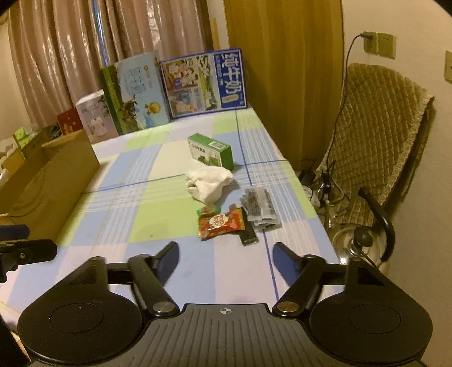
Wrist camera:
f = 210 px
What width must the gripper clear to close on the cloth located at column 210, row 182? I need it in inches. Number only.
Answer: 2.7
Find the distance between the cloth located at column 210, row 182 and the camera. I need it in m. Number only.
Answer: 0.362
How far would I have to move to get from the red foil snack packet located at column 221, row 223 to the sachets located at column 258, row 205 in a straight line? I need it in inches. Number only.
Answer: 2.5
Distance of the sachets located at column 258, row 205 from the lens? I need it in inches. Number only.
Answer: 12.6
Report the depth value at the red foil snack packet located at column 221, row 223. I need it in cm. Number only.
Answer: 31.6
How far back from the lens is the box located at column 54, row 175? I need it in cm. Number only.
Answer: 35.3
